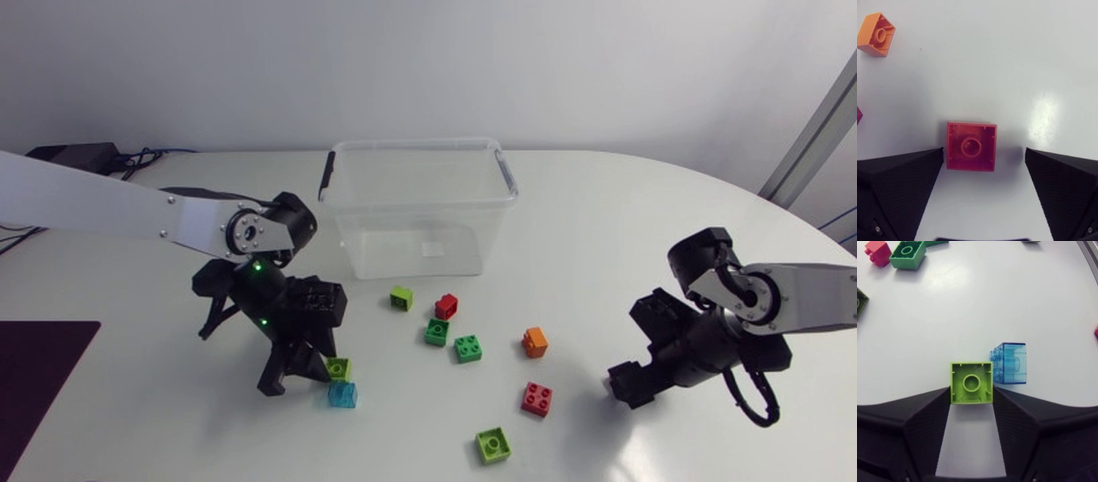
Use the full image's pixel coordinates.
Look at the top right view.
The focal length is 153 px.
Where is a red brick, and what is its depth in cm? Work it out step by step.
Position in the image: (971, 147)
Edge pixels: (946, 145), (995, 147)
Size in the image = sqrt((995 - 946)^2 + (147 - 145)^2) = 49 px
True size ≈ 3.5 cm
Distance = focal length * true size / size in the image = 153 * 3.5 / 49 = 10.9 cm
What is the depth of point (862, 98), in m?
0.112
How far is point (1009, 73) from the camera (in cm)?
12.0
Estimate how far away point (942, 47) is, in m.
0.117
